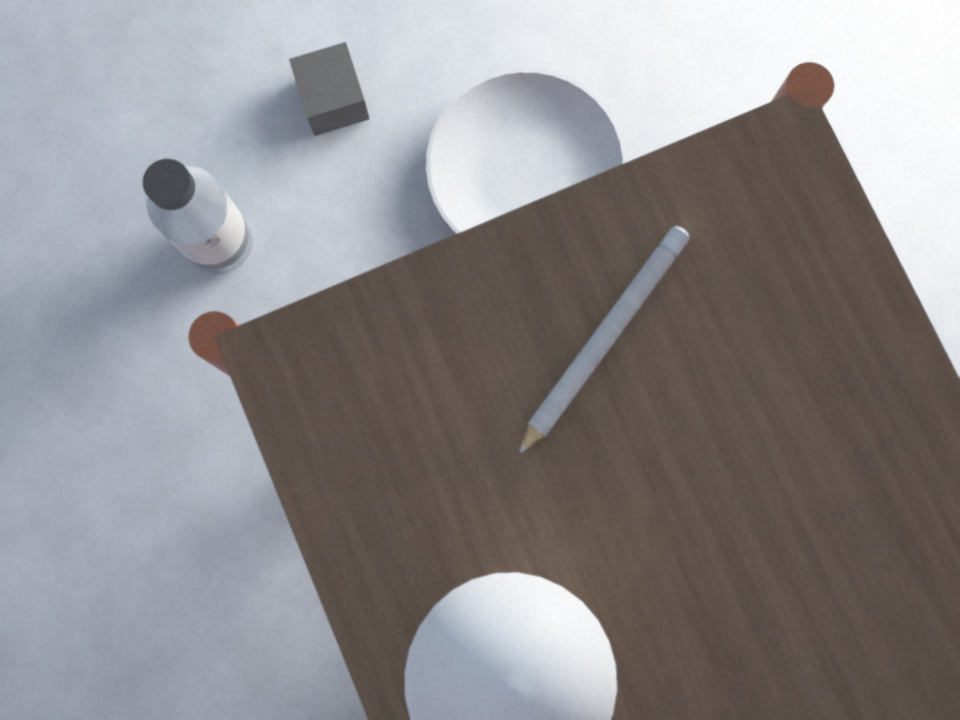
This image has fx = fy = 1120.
Prompt: Report the depth value at the ball near (510,655).
Response: 324 mm

Prompt: distance camera point (644,705)
Response: 384 mm

Prompt: Can you tell how far point (612,127) is from the camera?
Response: 825 mm

Prompt: please estimate depth for the bottle near (196,216)
Response: 726 mm

Prompt: How much distance lies between the block near (329,89) and the bottle near (196,216), point to point?
Response: 159 mm

Prompt: Please tell me whether the pen near (605,336) or the block near (329,89) is farther from the camera.
Response: The block

Prompt: At what distance from the camera does point (607,620) appear?
Response: 389 mm

